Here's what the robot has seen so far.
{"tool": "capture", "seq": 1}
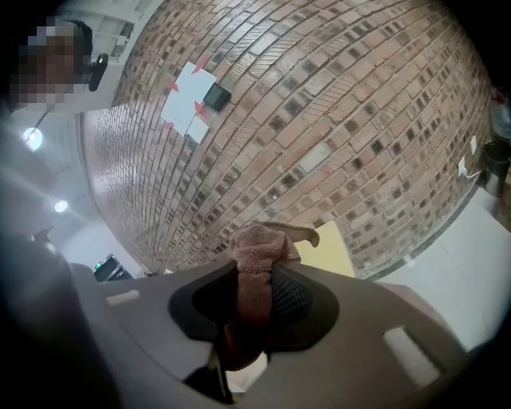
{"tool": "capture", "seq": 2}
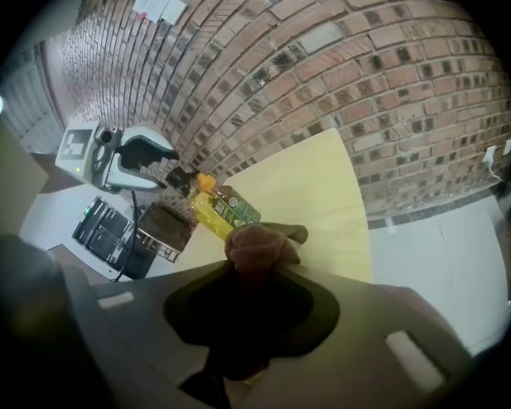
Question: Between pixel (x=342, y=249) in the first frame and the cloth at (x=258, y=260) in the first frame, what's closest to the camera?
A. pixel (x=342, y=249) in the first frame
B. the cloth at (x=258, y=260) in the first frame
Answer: B

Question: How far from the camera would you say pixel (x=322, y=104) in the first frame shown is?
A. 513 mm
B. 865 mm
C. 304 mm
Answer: C

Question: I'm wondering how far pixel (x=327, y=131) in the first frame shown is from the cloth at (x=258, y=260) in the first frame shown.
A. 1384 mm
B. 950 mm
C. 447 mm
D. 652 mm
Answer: C

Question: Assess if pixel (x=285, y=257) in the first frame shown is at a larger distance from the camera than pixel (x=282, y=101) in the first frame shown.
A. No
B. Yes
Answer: A

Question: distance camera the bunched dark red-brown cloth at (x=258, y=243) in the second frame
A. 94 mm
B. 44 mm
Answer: A

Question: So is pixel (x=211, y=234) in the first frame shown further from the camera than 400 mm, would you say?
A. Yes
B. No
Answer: A

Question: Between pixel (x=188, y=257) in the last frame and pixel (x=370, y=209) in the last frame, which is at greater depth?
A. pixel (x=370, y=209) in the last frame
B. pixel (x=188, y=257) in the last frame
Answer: A

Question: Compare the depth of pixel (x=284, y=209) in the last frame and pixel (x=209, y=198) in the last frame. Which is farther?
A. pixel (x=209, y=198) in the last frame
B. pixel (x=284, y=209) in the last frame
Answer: B

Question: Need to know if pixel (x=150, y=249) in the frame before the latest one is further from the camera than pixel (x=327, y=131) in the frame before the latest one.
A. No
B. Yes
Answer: B

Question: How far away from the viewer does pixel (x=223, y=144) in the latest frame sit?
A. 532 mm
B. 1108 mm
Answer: A

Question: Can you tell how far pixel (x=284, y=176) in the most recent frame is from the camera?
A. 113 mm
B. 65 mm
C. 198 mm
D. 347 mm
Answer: D

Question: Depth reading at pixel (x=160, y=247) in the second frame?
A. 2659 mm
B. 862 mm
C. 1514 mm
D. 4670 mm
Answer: A

